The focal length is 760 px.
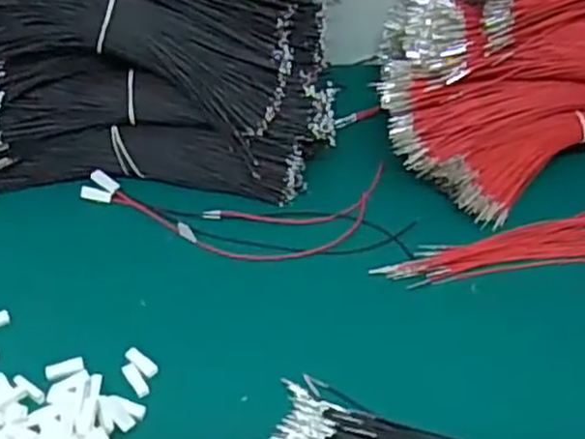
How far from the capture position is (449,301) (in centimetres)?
44.0

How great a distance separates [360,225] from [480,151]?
0.088 metres

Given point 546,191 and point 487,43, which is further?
point 546,191

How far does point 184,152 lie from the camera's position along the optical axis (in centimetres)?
48.8

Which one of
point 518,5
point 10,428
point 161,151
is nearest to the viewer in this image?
point 10,428

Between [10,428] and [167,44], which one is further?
[167,44]

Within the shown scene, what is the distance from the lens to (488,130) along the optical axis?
1.568 ft

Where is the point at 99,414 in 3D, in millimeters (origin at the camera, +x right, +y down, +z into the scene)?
(-96, 97, 378)

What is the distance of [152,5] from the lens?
46.9 centimetres

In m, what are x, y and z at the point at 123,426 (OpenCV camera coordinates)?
(-0.084, 0.104, 0.379)

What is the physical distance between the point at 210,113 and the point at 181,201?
6.0cm

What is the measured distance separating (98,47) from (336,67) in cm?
20.2

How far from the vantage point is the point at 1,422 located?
0.372 metres

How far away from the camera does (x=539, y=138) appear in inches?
19.18

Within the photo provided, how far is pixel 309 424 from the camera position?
0.374 metres

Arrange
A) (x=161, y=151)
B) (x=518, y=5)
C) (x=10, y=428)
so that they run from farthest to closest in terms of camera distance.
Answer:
(x=161, y=151) > (x=518, y=5) > (x=10, y=428)

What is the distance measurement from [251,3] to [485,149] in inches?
6.78

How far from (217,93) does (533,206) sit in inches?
8.45

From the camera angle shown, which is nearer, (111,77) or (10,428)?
(10,428)

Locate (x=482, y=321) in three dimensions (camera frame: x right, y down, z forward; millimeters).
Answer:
(108, 58, 438)

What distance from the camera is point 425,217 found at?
482 millimetres

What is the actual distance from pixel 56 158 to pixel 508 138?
0.287 m

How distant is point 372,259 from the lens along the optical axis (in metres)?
0.459
